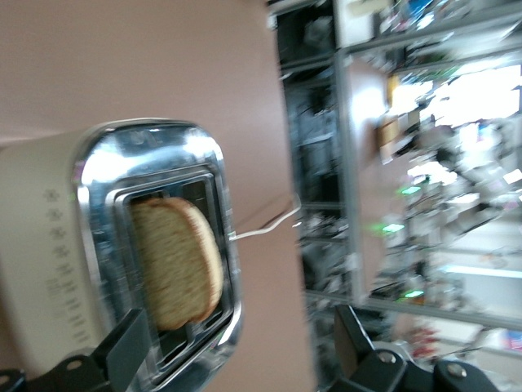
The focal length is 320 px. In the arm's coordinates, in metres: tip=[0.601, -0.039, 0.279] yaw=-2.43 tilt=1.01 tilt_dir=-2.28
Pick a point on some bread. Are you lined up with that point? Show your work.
Bread: pixel (180, 257)
Going straight down, the gripper lands at: (121, 285)
Gap right in the image ≈ 0.036 m
Gap up in the image ≈ 0.015 m
Image right, in the arm's axes = (cos(yaw), sin(yaw)) = (cos(-2.43), sin(-2.43)) = (-0.757, -0.653)
Image up, in the arm's axes = (-sin(yaw), cos(yaw)) = (0.653, -0.757)
Move = gap right * image right + gap up * image up = 0.036 * (-0.757, -0.653) + 0.015 * (0.653, -0.757) = (-0.017, -0.035) m
Target = tip + move = (0.601, -0.039) + (-0.017, -0.035) = (0.584, -0.074) m
Distance to move = sqrt((-0.017)^2 + (-0.035)^2) = 0.039 m
Lined up (within 0.02 m)? 0.039 >= 0.02, so no
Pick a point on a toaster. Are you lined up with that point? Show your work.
Toaster: pixel (71, 277)
Going straight down, the gripper lands at: (121, 285)
Gap right in the image ≈ -0.021 m
Gap up in the image ≈ 0.008 m
Image right, in the arm's axes = (cos(yaw), sin(yaw)) = (cos(-2.43), sin(-2.43)) = (-0.757, -0.653)
Image up, in the arm's axes = (-sin(yaw), cos(yaw)) = (0.653, -0.757)
Move = gap right * image right + gap up * image up = -0.021 * (-0.757, -0.653) + 0.008 * (0.653, -0.757) = (0.021, 0.008) m
Target = tip + move = (0.601, -0.039) + (0.021, 0.008) = (0.622, -0.031) m
Distance to move = sqrt(0.021^2 + 0.008^2) = 0.022 m
Lined up (within 0.02 m)? 0.022 >= 0.02, so no
